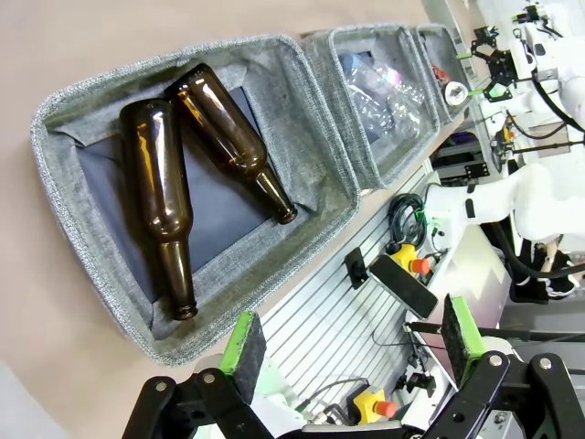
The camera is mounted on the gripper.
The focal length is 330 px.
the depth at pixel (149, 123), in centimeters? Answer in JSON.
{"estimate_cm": 24.8}
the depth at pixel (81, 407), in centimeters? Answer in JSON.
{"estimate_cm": 23.7}
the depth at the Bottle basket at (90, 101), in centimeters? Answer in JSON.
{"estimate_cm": 21.3}
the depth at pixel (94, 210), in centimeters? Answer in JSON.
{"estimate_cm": 25.8}
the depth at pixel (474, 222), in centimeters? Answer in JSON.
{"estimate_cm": 85.4}
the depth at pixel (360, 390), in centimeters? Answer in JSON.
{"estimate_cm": 74.0}
